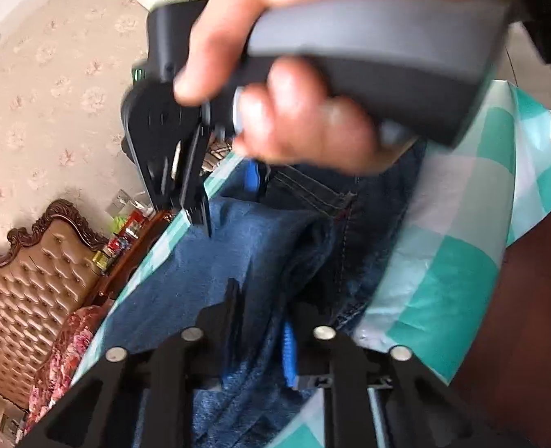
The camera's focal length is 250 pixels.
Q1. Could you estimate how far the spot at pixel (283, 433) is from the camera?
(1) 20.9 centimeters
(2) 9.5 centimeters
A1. 2

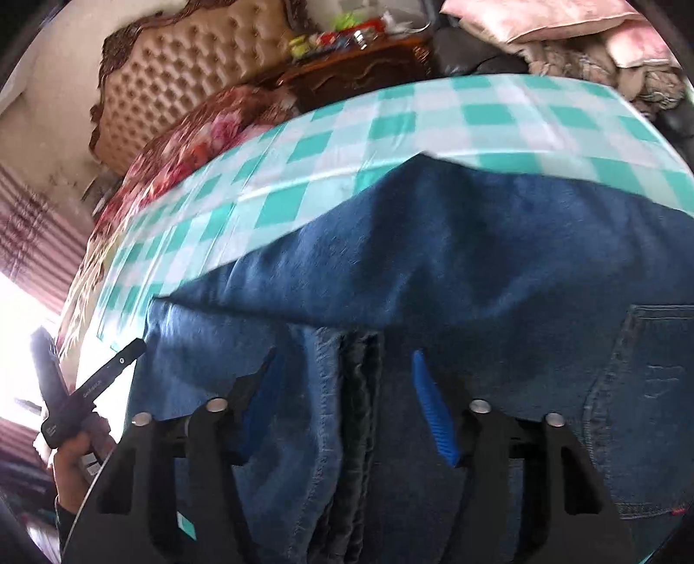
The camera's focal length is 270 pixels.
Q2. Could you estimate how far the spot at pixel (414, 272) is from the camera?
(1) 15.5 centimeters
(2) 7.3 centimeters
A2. 1

